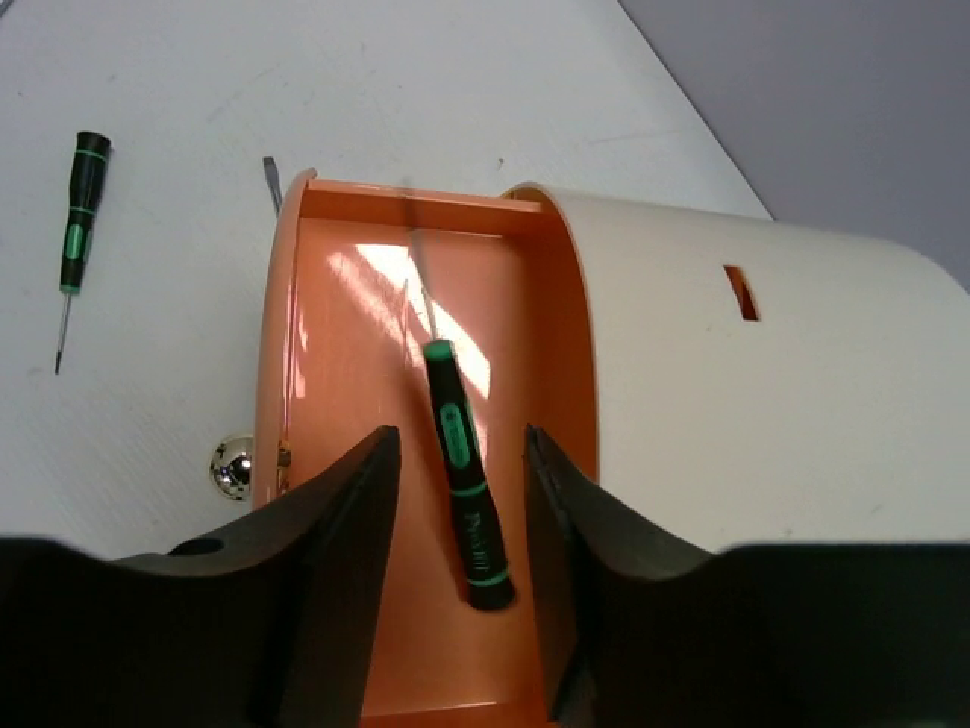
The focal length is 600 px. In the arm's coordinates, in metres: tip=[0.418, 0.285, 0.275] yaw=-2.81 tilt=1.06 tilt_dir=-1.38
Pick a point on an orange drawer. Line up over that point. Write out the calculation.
Orange drawer: pixel (326, 364)
Going straight down, the gripper lands at: (420, 447)
Error right in the image ≈ -0.035 m
Error up in the image ≈ 0.030 m
Image right, in the arm's axes = (cos(yaw), sin(yaw)) = (cos(-2.81), sin(-2.81)) = (-0.946, -0.326)
Image up, in the arm's axes = (-sin(yaw), cos(yaw)) = (0.326, -0.946)
Move = error right × image right + error up × image up = -0.035 × (-0.946, -0.326) + 0.030 × (0.326, -0.946) = (0.043, -0.017) m
Target = tip + move = (0.418, 0.285) + (0.043, -0.017) = (0.461, 0.268) m
Distance to move = √(0.043² + (-0.017)²) = 0.046 m
Lined up already (within 0.02 m)? 0.046 ≥ 0.02, so no
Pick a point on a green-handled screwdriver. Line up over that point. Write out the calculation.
Green-handled screwdriver: pixel (467, 486)
Going straight down, the gripper lands at: (420, 447)
Error right in the image ≈ 0.013 m
Error up in the image ≈ -0.013 m
Image right, in the arm's axes = (cos(yaw), sin(yaw)) = (cos(-2.81), sin(-2.81)) = (-0.946, -0.326)
Image up, in the arm's axes = (-sin(yaw), cos(yaw)) = (0.326, -0.946)
Move = error right × image right + error up × image up = 0.013 × (-0.946, -0.326) + (-0.013) × (0.326, -0.946) = (-0.017, 0.008) m
Target = tip + move = (0.418, 0.285) + (-0.017, 0.008) = (0.401, 0.293) m
Distance to move = √((-0.017)² + 0.008²) = 0.019 m
Lined up already (within 0.02 m)? 0.019 < 0.02, so yes
